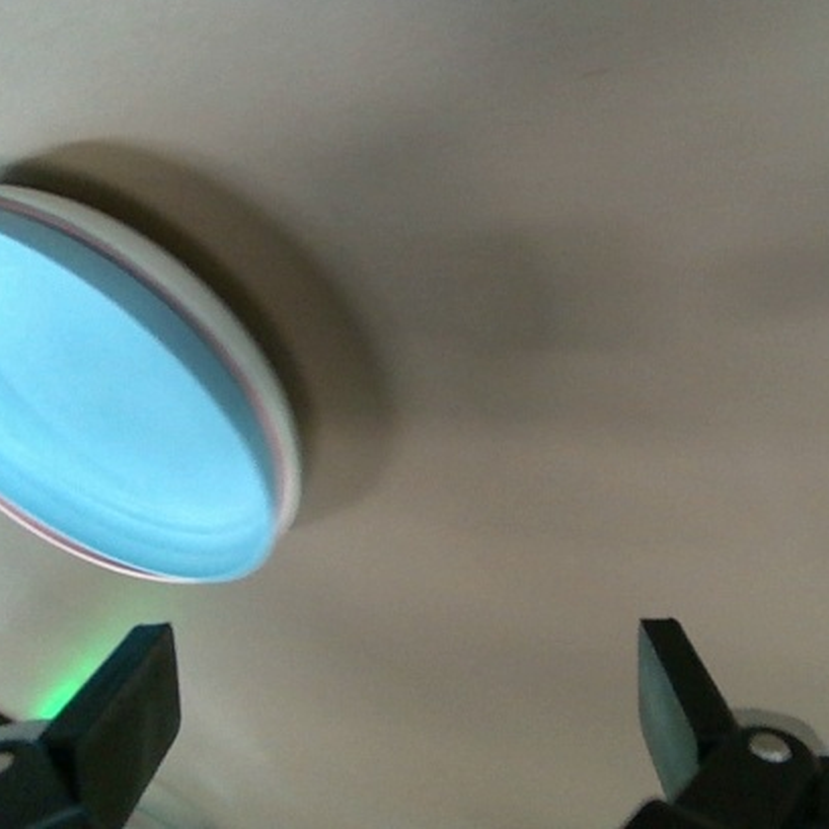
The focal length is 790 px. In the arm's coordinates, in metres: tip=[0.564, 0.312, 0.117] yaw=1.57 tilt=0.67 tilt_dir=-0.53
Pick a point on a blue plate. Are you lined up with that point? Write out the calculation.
Blue plate: at (63, 384)
Where the gripper would land if lowered straight down: (570, 299)
Error right in the picture ≈ -0.224 m
Error up in the picture ≈ -0.087 m
Picture right, in the arm's axes = (cos(yaw), sin(yaw)) = (cos(1.57), sin(1.57)) = (0.001, 1.000)
Picture up, in the arm's axes = (-sin(yaw), cos(yaw)) = (-1.000, 0.001)
Move = error right · picture right + error up · picture up = -0.224 · (0.001, 1.000) + (-0.087) · (-1.000, 0.001) = (0.087, -0.224) m
New position = tip + move = (0.564, 0.312) + (0.087, -0.224) = (0.651, 0.088) m
Distance to move = √(0.087² + (-0.224)²) = 0.240 m
Lined up (within 0.02 m)? 0.240 ≥ 0.02, so no
